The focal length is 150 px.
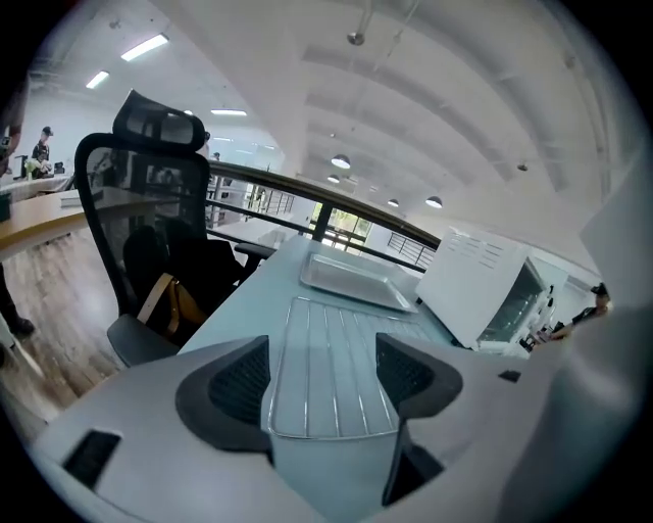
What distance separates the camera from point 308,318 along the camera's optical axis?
251 millimetres

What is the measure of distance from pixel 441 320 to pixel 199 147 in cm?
98.9

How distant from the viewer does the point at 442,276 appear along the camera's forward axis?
1.258ft

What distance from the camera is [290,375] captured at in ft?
0.496

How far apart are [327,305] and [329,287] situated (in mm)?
71

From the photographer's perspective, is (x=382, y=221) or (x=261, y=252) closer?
(x=261, y=252)

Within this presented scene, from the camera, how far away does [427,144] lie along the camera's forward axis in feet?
9.807

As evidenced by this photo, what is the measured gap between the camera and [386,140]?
3425mm

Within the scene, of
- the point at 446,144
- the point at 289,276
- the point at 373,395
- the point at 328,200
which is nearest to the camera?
the point at 373,395

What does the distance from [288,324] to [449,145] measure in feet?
16.347

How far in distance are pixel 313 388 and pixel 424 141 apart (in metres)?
4.979

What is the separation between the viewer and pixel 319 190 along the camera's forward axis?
0.753 m

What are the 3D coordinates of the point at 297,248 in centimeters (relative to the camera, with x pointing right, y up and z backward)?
(-10.1, 5.0, -56.1)

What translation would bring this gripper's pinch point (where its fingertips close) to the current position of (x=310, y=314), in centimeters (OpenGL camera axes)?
(-3.3, -3.7, -15.2)

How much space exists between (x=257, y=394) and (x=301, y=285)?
0.274 m

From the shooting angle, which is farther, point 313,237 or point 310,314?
point 313,237

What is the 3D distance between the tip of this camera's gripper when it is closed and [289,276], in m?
0.263

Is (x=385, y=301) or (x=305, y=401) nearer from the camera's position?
(x=305, y=401)

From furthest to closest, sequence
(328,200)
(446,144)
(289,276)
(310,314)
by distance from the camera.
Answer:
(446,144) > (328,200) > (289,276) > (310,314)

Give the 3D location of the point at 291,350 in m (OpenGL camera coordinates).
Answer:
(-0.044, -0.115, -0.182)

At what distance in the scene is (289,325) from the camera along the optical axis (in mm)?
222

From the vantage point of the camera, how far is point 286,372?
0.153 m

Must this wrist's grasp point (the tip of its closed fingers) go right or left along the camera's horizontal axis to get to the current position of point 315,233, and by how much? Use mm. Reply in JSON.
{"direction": "left", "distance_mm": 59}

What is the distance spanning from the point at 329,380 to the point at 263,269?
0.269m

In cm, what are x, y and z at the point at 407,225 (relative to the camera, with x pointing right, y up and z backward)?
(47.9, 21.6, -82.1)

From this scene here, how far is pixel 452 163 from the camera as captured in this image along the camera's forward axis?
3.132m

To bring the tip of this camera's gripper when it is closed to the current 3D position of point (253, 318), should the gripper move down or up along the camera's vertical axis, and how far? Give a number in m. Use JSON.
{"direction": "down", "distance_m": 0.029}
